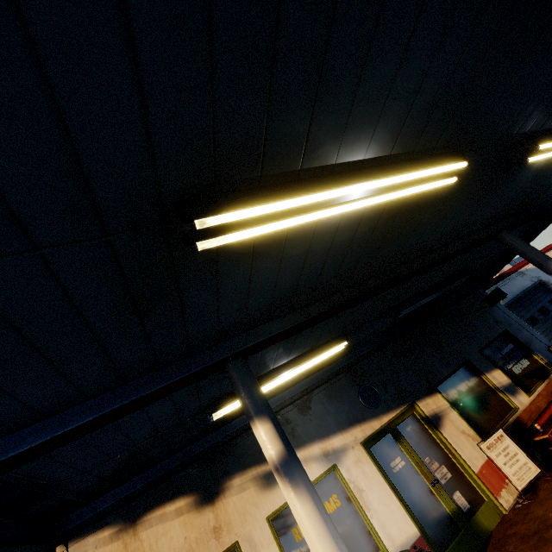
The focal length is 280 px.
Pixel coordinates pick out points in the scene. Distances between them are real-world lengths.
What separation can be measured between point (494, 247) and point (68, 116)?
9728 millimetres

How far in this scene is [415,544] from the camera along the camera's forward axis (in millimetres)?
5223

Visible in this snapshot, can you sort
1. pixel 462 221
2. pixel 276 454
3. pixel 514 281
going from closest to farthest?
1. pixel 276 454
2. pixel 462 221
3. pixel 514 281

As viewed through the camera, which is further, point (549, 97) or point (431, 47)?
point (549, 97)

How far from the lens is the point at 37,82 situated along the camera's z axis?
3.40ft

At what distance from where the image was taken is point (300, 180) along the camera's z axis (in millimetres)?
2039

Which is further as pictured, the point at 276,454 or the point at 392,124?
the point at 276,454

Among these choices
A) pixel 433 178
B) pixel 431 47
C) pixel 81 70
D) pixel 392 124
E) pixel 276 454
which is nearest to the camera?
pixel 81 70

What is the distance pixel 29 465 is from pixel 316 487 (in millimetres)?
4959

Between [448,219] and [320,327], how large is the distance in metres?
2.66

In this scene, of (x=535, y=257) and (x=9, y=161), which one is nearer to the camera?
(x=9, y=161)

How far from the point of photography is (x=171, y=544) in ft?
15.7

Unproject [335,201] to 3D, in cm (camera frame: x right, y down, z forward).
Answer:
(49, -62, 229)

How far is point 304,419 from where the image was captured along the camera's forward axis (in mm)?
6434

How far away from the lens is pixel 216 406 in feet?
14.6

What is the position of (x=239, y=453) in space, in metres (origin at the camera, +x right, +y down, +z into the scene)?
(-0.77, 3.73, 5.81)

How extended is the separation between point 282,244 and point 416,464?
6591 millimetres

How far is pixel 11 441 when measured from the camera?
234cm

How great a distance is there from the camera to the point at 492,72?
2.38 metres

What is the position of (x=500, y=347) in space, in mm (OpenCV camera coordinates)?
(7104, 2250, 8727)

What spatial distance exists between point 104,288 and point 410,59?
8.37 feet

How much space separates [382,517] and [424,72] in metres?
7.17

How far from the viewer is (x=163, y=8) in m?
1.07
